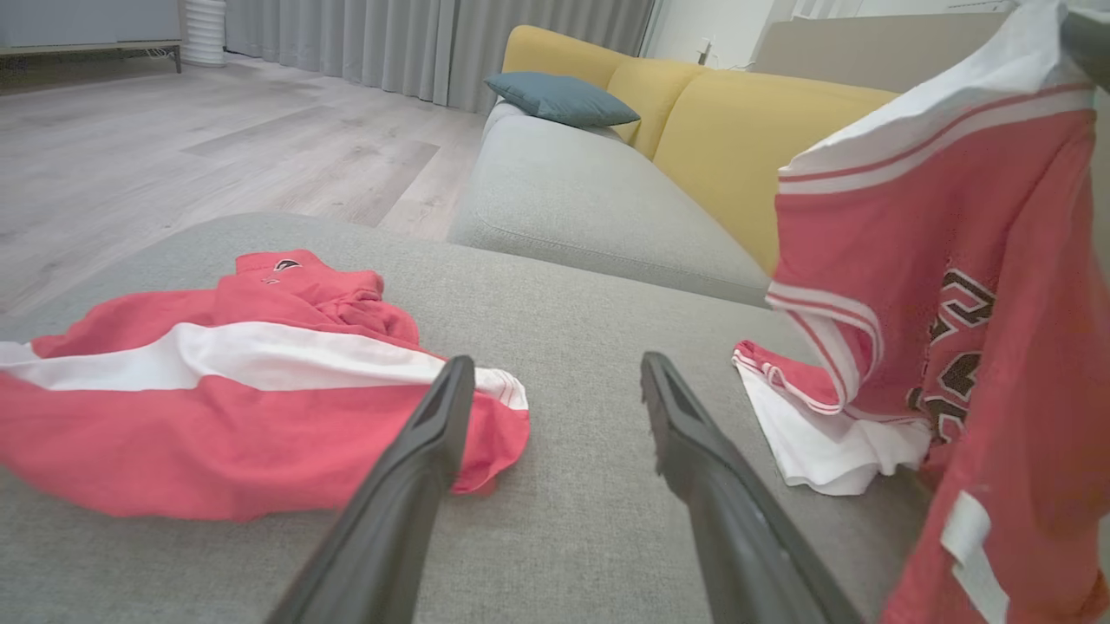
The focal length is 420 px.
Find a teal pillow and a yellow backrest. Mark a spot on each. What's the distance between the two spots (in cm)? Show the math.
Teal pillow: pixel (560, 98), depth ≈ 155.0 cm
Yellow backrest: pixel (749, 118), depth ≈ 99.6 cm
Offset in the image plane ≈ 56.6 cm
Depth offset = 155.0 − 99.6 = 55.4 cm
Distance = √(offset in the image plane² + depth offset²) = √(56.6² + 55.4²) = 79.2 cm
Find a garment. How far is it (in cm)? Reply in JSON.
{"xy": [213, 406], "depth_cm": 16.3}
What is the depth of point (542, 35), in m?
2.470
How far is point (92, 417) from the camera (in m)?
0.158
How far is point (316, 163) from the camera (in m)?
1.554
